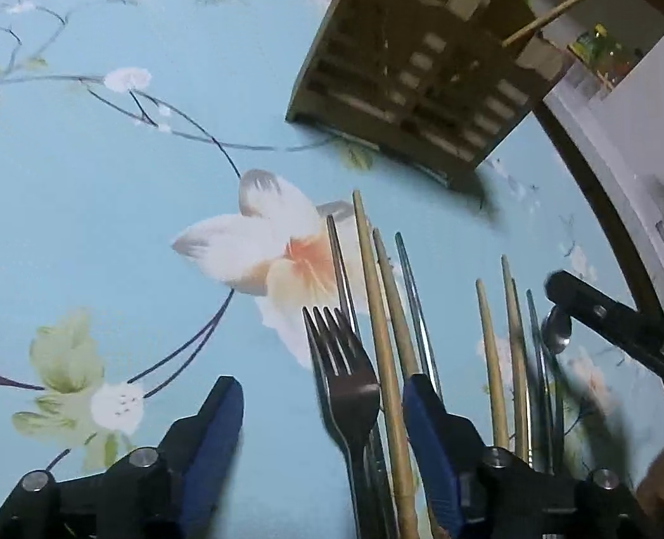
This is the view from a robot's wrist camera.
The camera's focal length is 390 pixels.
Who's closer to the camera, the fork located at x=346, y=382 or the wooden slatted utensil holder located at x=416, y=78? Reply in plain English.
The fork sits closer.

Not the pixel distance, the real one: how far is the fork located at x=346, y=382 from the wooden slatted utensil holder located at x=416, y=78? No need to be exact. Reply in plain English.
About 18 centimetres, straight-line.

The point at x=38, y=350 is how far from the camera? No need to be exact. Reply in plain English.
That's 11 centimetres.

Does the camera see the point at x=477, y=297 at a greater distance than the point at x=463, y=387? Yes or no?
yes

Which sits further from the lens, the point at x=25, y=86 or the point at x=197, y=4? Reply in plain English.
My answer is the point at x=197, y=4.

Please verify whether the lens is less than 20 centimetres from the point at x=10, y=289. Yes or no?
yes

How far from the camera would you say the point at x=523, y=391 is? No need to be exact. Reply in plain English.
Somewhere near 21 centimetres.

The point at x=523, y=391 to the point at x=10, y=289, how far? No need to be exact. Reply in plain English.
That's roughly 27 centimetres.

